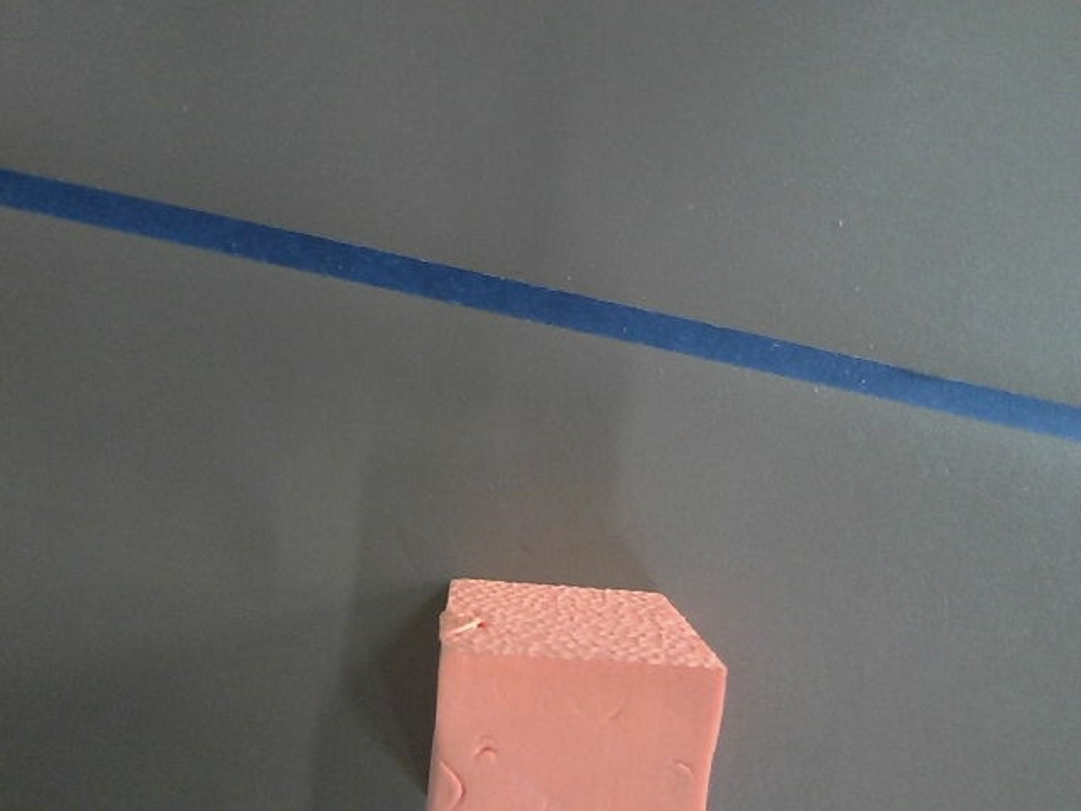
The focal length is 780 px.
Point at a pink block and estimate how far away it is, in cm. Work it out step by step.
Position in the image: (583, 693)
Endpoints: (437, 693), (720, 714)
Apparent size = sqrt((720 - 437)**2 + (714 - 693)**2) = 284 px
Real size ~ 5.8 cm
Distance = focal length * real size / apparent size = 780 * 5.8 / 284 = 15.9 cm
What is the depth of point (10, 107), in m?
0.206
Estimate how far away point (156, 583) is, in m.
0.210
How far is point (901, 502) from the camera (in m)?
0.225
